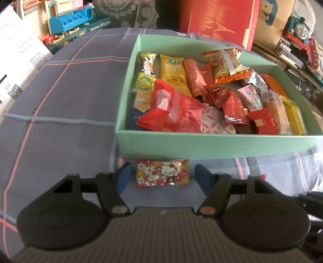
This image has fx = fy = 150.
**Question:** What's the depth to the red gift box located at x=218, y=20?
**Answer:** 48.2 centimetres

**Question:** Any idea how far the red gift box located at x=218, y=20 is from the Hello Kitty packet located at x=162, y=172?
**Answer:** 65.0 centimetres

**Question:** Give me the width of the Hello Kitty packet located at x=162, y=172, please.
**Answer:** 2.6 centimetres

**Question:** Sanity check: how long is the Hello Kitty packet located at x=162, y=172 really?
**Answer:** 5.7 centimetres

